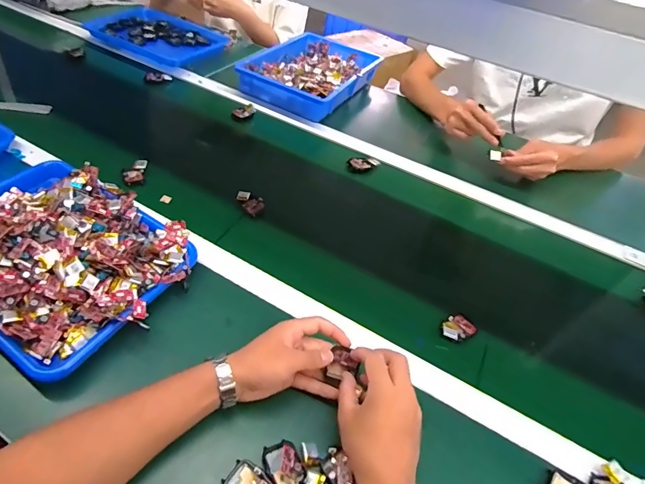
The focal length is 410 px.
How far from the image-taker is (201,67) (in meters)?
0.995

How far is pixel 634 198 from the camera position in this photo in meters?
0.964

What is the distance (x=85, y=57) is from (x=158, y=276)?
2.348ft

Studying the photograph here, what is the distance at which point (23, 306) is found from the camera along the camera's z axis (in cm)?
44.1

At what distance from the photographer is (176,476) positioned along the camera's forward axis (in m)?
0.392

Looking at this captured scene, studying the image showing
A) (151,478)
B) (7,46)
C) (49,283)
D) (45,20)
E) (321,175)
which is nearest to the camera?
(151,478)

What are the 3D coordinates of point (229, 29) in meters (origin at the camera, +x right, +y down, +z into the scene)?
(-0.272, -0.615, 1.143)

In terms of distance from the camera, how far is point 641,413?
0.624 metres

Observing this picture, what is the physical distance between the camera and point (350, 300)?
628mm

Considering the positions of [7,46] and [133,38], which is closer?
[133,38]

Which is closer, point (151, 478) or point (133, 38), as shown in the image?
point (151, 478)

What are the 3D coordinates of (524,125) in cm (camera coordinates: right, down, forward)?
(47.2, -27.9, 102.9)

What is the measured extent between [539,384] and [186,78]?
0.939 metres

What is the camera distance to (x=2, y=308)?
1.415ft

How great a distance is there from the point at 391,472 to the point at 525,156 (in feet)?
2.166

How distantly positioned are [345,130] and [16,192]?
2.449 ft

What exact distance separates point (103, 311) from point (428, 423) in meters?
0.435

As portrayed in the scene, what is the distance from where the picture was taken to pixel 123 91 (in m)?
0.863

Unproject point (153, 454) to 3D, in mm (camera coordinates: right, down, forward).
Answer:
(-166, 208, 389)

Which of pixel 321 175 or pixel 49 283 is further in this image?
pixel 321 175

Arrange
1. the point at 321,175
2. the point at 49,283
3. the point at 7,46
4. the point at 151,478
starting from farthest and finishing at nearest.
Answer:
the point at 7,46
the point at 321,175
the point at 49,283
the point at 151,478

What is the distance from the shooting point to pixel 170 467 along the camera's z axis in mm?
393

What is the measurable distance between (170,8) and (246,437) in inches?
49.91
